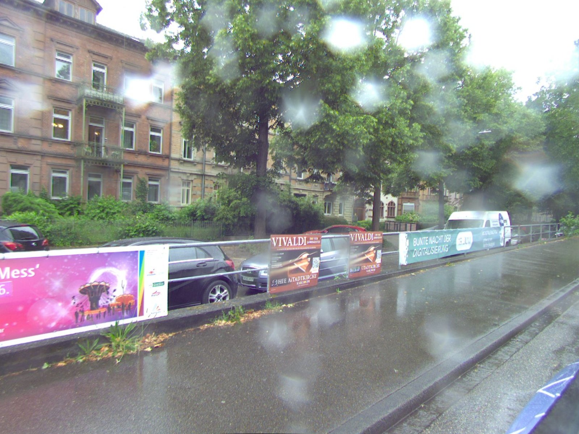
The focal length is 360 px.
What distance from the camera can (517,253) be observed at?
12195 mm

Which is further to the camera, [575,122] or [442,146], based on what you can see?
[575,122]

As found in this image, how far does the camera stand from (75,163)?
22.0 m

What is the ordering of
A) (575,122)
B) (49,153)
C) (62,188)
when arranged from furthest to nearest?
(575,122)
(62,188)
(49,153)

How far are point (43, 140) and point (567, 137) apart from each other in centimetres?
4156

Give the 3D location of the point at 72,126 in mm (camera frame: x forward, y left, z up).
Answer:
(21827, 13823, 5577)

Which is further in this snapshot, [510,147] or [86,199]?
[510,147]

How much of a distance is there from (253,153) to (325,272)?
8755 millimetres

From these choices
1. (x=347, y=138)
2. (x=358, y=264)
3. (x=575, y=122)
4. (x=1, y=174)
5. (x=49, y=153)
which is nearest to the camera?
(x=358, y=264)

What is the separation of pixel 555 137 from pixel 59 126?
4597 centimetres

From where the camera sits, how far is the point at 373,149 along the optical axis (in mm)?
14928

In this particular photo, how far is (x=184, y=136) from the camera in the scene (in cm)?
1661

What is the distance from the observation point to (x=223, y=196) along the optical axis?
919 inches

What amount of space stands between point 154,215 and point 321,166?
13.9 meters

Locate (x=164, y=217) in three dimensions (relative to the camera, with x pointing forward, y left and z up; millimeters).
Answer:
(22841, 8147, -38)

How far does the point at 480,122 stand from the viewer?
28678mm

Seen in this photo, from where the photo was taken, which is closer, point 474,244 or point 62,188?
point 474,244

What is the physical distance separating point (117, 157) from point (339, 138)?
56.7 ft

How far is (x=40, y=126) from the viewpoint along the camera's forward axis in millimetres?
20439

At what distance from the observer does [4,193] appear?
16876mm

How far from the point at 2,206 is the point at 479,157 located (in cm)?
3222

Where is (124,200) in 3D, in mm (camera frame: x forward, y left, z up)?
(24584, 11703, 1089)

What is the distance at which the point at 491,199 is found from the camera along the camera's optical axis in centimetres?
3940
